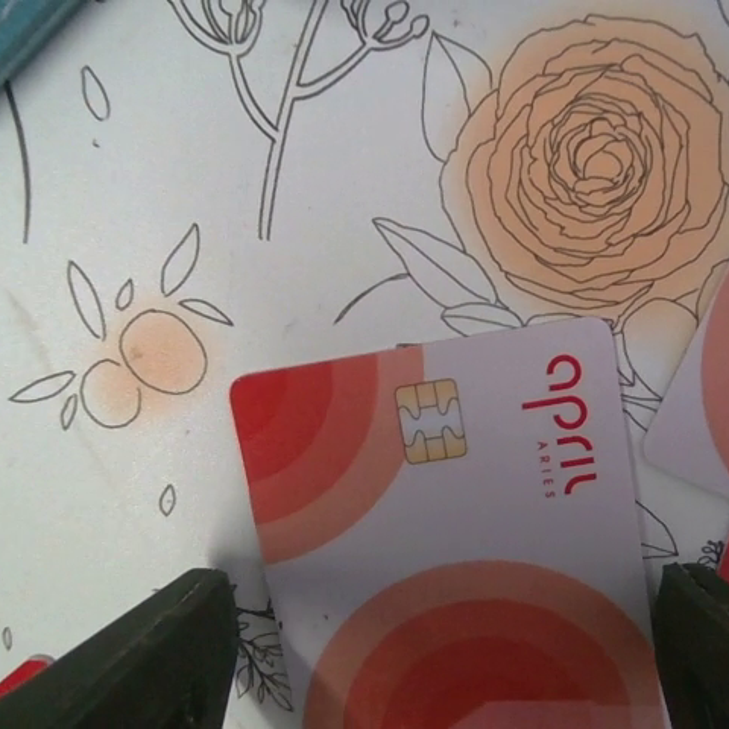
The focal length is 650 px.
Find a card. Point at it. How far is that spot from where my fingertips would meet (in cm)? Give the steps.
Where the fingertips would meet: at (452, 602), depth ≈ 9.5 cm
Card: at (438, 454), depth ≈ 9.3 cm
Forward = object depth − fingertip depth = 9.3 − 9.5 = -0.2 cm
Right of the fingertips ≈ -0.2 cm
Down from the fingertips ≈ -2.2 cm
Distance = √(forward² + right² + down²) = √((-0.2)² + (-0.2)² + (-2.2)²) = 2.2 cm
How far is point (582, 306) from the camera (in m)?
0.089
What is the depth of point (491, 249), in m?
0.088
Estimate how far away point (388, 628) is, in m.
0.097
